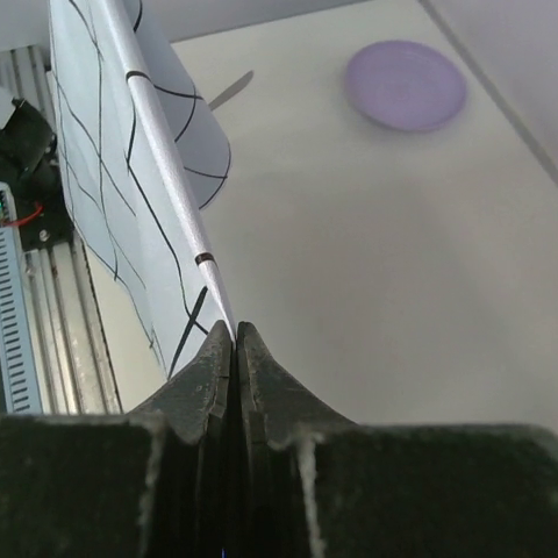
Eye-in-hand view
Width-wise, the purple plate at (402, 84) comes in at 0.197 metres.
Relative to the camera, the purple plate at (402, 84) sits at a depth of 0.766 metres.
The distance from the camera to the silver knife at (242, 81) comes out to 0.766 metres.
